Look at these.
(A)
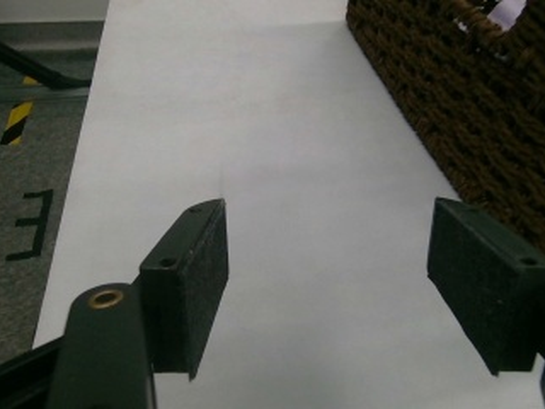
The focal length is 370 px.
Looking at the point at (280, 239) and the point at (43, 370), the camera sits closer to the point at (43, 370).
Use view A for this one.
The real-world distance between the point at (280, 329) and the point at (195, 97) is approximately 15 centimeters.
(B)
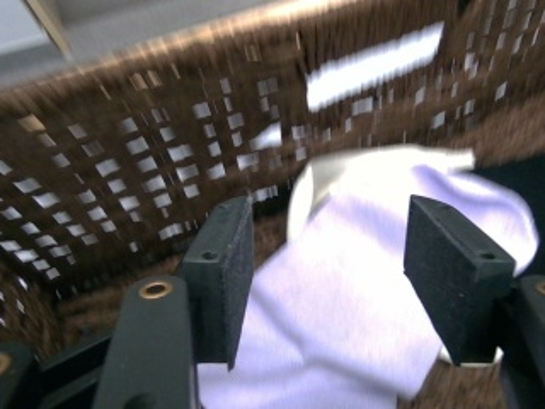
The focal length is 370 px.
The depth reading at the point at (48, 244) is 17 centimeters.
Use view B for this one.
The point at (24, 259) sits 17 centimeters from the camera.
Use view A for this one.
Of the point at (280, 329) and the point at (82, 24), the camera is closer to the point at (280, 329).
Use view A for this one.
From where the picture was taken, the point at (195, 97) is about 23 centimeters away.
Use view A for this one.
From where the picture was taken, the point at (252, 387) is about 13 centimeters away.
